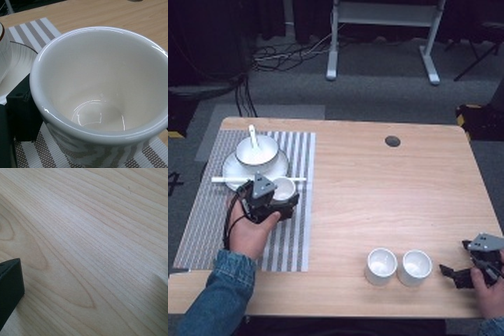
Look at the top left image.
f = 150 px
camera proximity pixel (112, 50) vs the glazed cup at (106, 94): pixel (112, 50)
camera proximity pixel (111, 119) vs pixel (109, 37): pixel (109, 37)
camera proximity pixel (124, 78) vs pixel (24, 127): pixel (24, 127)
